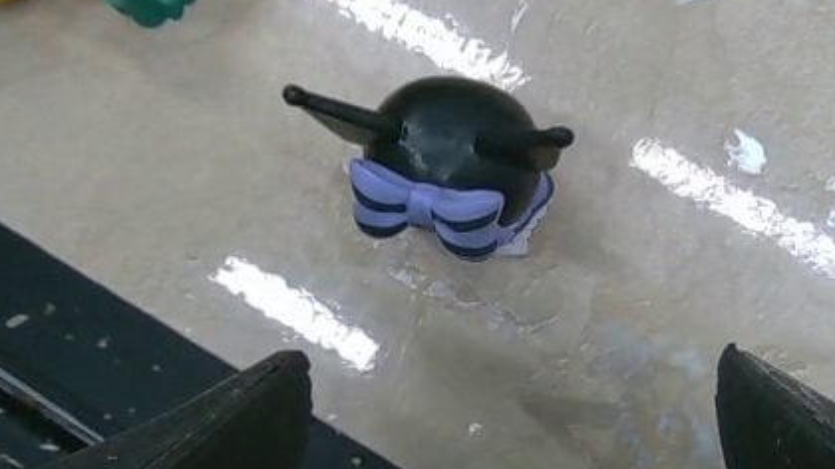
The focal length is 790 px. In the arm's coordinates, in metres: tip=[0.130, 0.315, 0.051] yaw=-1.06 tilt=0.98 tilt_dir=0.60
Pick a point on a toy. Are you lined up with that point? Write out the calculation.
Toy: at (454, 165)
Going straight down, the gripper lands at: (533, 367)
Error right in the image ≈ -0.009 m
Error up in the image ≈ 0.038 m
Image right, in the arm's axes = (cos(yaw), sin(yaw)) = (cos(-1.06), sin(-1.06)) = (0.489, -0.872)
Image up, in the arm's axes = (-sin(yaw), cos(yaw)) = (0.872, 0.489)
Move = error right × image right + error up × image up = -0.009 × (0.489, -0.872) + 0.038 × (0.872, 0.489) = (0.029, 0.026) m
Goal = tip + move = (0.130, 0.315) + (0.029, 0.026) = (0.159, 0.341) m
Length of the move = √(0.029² + 0.026²) = 0.039 m
Lined up (within 0.02 m)? 0.039 ≥ 0.02, so no
